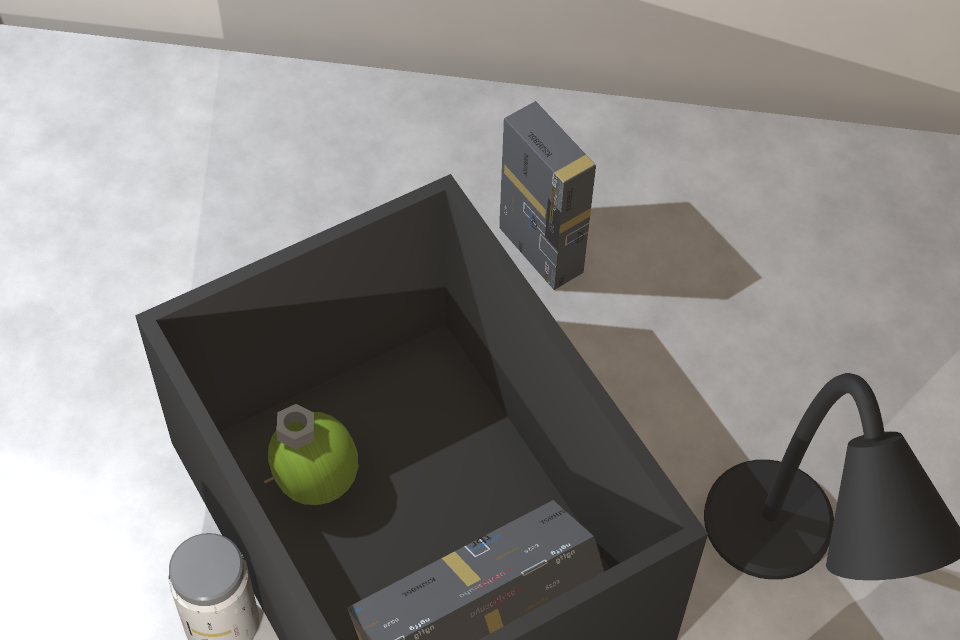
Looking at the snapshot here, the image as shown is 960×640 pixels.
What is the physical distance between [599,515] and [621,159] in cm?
45.3

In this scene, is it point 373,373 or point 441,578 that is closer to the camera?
point 441,578

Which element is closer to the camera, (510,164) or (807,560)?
(807,560)

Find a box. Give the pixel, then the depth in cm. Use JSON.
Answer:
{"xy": [545, 194], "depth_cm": 157.9}

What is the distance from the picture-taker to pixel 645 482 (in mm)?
1331

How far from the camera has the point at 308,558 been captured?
1514 mm

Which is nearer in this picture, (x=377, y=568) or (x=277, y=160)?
(x=377, y=568)

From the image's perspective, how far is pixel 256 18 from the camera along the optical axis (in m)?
1.829

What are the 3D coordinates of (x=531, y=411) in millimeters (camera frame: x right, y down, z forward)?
(46, 83, 1521)

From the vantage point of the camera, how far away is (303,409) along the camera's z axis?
1481mm

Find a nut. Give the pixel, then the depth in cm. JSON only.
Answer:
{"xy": [291, 417], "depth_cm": 148.6}

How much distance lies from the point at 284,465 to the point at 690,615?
0.383 meters

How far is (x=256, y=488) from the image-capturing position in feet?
5.088

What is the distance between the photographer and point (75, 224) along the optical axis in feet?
5.622

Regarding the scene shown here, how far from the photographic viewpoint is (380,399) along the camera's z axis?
5.263 feet

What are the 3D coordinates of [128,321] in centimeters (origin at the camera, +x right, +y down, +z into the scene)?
(-34.4, 0.1, 165.1)

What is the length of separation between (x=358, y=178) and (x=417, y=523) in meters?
0.403

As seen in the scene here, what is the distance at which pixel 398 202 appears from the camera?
1.461 meters

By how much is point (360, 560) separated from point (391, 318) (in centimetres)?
23.1
